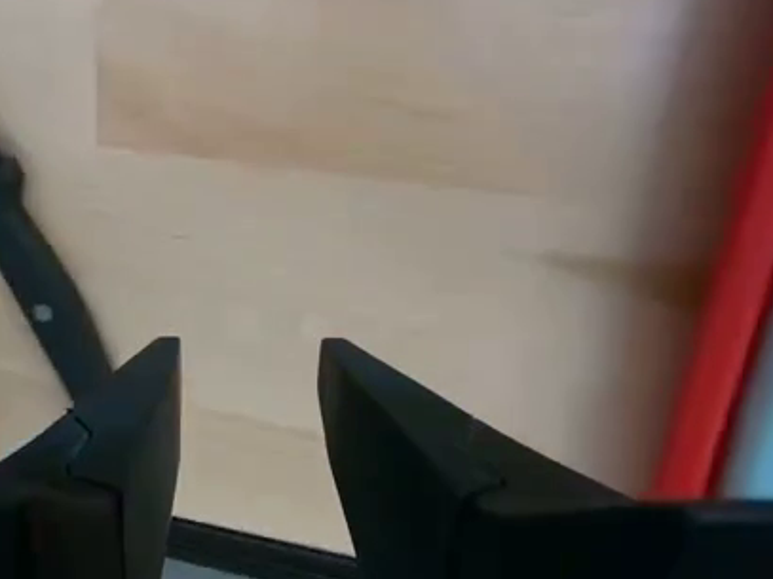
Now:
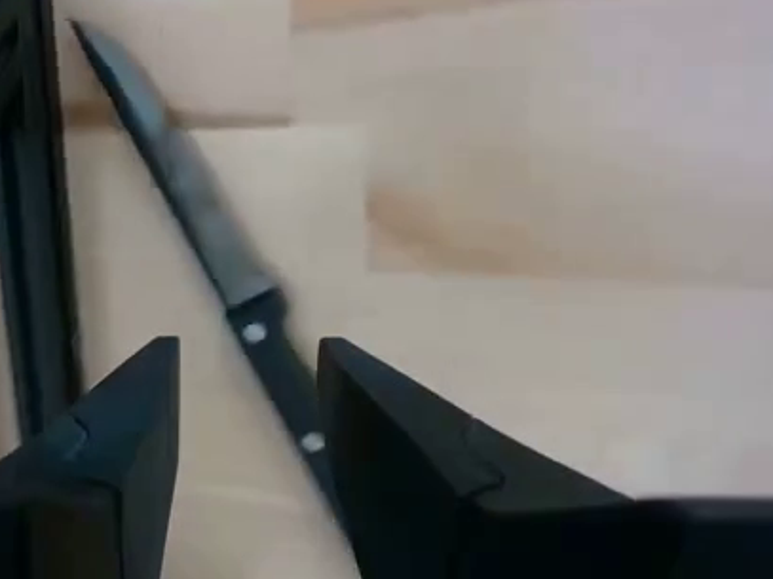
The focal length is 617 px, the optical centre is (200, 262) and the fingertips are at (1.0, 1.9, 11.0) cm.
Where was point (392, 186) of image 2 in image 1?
[128, 61]
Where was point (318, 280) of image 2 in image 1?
[52, 151]
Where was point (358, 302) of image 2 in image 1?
[90, 177]
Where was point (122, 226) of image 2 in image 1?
out of view
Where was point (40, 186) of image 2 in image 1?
out of view
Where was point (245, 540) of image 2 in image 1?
out of view
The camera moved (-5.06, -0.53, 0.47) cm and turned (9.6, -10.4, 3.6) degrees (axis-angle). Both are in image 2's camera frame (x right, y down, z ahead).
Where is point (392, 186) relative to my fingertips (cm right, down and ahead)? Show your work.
Match in image 1: (128, 61)
Lens distortion: small
Corrected for the turn = (128, 61) rotated by (-9.6, 10.4, -3.6) degrees = (232, 173)
Shift in x = 232 - 392 = -160 px
Pixels from centre = 232 - 200 = 32 px
Depth = (focal length · move right - pixels from centre · move ahead) / shift = (617 · (-5.06) - 32 · 0.47) / (-160) = (-3122.02 - 15.04) / (-160) = -3137.06 / (-160) = 19.6 cm
Right of the camera = (x - centre x) · depth / focal length = (392 - 200) · 19.6 / 617 = 6.1 cm
Down from the camera = (y - centre y) · depth / focal length = (186 - 262) · 19.6 / 617 = -2.4 cm
From the fingertips = (right, down, depth) - fingertips = (6.1, -2.4, 19.6) - (1.0, 1.9, 11.0) = (5.1, -4.3, 8.6) cm
Between the fingers? no
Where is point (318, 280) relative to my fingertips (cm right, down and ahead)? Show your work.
Match in image 1: (52, 151)
Lens distortion: small
Corrected for the turn = (52, 151) rotated by (-9.6, 10.4, -3.6) degrees = (165, 263)
Shift in x = 165 - 318 = -153 px
Pixels from centre = 165 - 200 = -35 px
Depth = (focal length · move right - pixels from centre · move ahead) / shift = (617 · (-5.06) - (-35) · 0.47) / (-153) = (-3122.02 - (-16.45)) / (-153) = -3105.57 / (-153) = 20.3 cm
Right of the camera = (x - centre x) · depth / focal length = (318 - 200) · 20.3 / 617 = 3.9 cm
Down from the camera = (y - centre y) · depth / focal length = (280 - 262) · 20.3 / 617 = 0.6 cm
From the fingertips = (right, down, depth) - fingertips = (3.9, 0.6, 20.3) - (1.0, 1.9, 11.0) = (2.9, -1.3, 9.3) cm
Between the fingers? no
